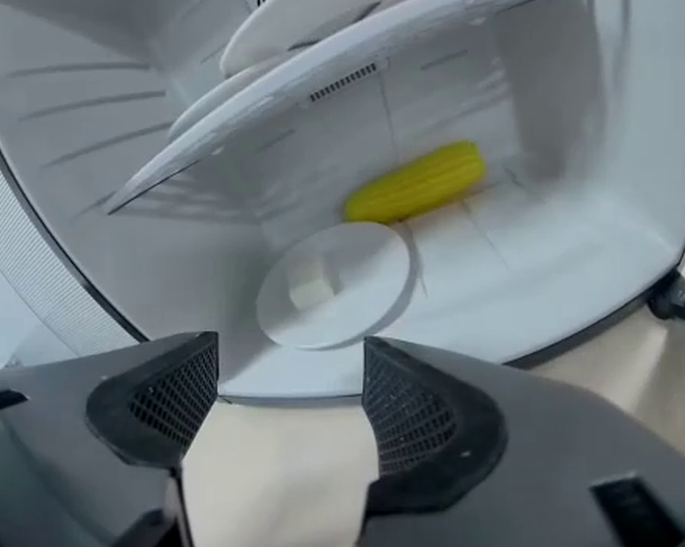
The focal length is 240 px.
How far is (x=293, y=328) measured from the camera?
0.200 m

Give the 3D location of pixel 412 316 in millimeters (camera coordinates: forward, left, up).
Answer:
(175, -50, -31)

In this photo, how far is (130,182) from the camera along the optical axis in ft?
0.320

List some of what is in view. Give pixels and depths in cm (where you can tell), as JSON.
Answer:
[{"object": "fridge", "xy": [52, 111]}, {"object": "small pale block", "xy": [313, 288], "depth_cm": 19.9}, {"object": "bare table", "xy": [271, 502]}, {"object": "yellow cob", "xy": [415, 183], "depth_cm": 23.3}, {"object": "shelf", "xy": [412, 25]}]

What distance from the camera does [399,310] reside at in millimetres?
182

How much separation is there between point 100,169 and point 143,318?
0.115 m

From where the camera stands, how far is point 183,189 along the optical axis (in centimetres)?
18.2

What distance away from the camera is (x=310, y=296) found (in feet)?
0.660

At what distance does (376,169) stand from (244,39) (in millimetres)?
200

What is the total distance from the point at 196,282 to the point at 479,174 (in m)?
0.289

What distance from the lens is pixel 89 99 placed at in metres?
0.084

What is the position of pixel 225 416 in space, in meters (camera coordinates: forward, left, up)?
(0.221, 0.114, -0.158)

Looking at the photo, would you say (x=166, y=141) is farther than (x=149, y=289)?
Yes

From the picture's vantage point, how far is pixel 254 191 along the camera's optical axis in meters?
0.270

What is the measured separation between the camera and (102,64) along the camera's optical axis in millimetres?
87

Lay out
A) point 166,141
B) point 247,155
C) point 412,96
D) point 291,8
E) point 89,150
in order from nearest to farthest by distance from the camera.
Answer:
point 291,8 → point 89,150 → point 166,141 → point 412,96 → point 247,155

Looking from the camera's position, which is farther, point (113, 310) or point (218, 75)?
point (218, 75)

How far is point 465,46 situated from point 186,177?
319 millimetres
